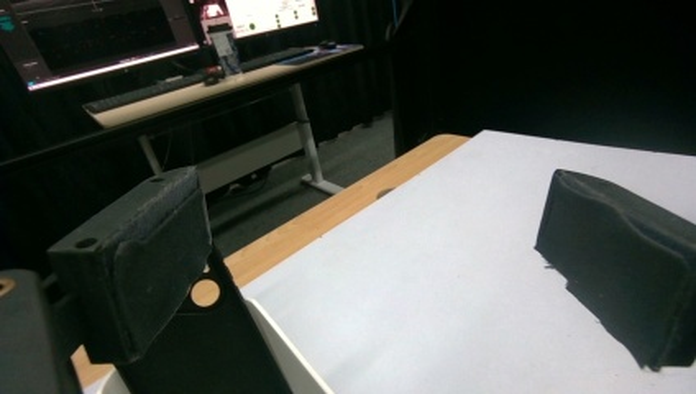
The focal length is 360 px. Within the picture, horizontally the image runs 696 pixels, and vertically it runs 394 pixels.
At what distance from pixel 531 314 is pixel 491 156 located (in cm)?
31.9

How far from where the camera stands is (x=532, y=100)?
123.6 cm

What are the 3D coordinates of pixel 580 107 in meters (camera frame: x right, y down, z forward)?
(0.727, -0.281, 1.105)

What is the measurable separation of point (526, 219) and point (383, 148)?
189.3 cm

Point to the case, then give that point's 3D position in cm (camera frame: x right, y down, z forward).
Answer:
[204,345], at (-9.1, 9.4, 22.5)

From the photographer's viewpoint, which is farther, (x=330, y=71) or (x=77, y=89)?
(x=77, y=89)

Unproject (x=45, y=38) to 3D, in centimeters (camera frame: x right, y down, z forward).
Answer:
(-100.6, -52.9, 117.7)

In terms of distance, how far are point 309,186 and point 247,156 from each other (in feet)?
1.327

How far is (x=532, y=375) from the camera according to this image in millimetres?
259

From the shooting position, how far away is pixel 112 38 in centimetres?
129.2

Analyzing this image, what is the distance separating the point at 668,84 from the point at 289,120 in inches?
69.04

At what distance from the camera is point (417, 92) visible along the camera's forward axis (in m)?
1.530

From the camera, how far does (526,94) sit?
4.088 ft

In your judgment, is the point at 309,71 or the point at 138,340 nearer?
the point at 138,340

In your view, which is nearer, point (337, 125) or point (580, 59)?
point (580, 59)

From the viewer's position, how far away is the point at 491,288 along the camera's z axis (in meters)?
0.338

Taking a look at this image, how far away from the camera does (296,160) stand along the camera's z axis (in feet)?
7.942

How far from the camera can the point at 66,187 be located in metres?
1.623
